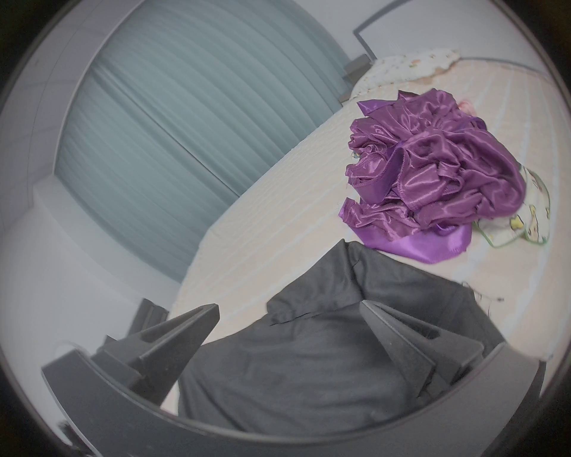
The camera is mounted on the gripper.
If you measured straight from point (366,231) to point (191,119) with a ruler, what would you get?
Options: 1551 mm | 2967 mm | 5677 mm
1551 mm

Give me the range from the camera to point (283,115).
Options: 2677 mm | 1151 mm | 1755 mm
1151 mm

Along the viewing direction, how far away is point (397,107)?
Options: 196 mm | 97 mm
196 mm

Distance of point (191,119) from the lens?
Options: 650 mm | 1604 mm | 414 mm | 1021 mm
1021 mm

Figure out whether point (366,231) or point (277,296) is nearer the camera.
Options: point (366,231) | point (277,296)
point (366,231)

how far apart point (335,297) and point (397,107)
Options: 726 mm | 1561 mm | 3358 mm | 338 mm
338 mm

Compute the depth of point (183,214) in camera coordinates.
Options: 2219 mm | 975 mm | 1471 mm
1471 mm

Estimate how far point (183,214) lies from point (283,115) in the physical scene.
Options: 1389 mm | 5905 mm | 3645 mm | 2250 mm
1389 mm

